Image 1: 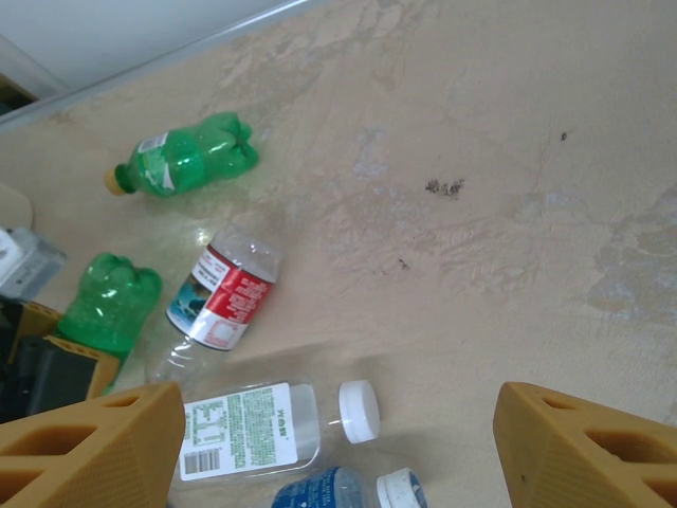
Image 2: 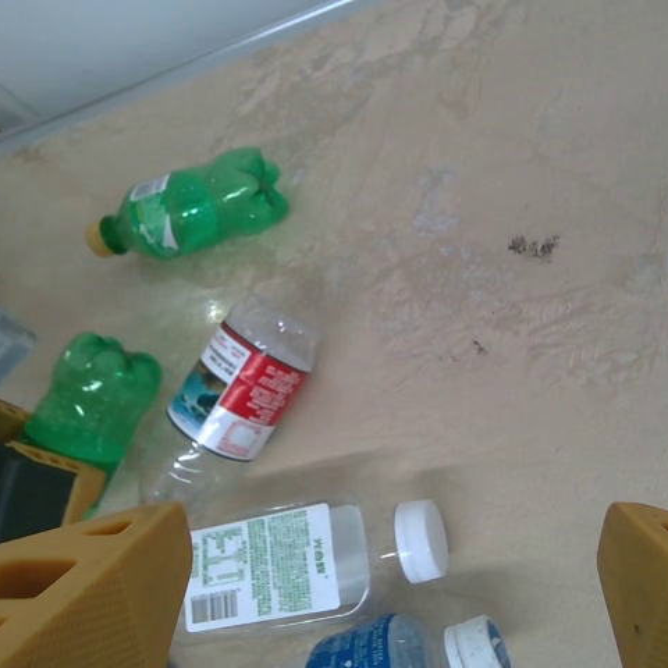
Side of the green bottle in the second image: left.
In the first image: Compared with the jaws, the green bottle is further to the left in the image.
